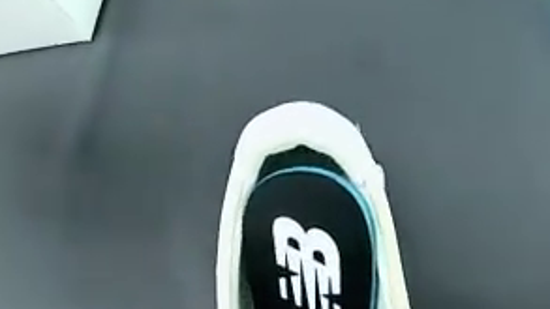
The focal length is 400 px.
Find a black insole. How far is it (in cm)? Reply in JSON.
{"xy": [306, 231], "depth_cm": 16.4}
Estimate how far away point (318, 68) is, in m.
0.253
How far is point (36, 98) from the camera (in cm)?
26.1
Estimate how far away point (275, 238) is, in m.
0.169
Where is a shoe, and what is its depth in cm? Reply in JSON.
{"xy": [310, 272], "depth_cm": 17.2}
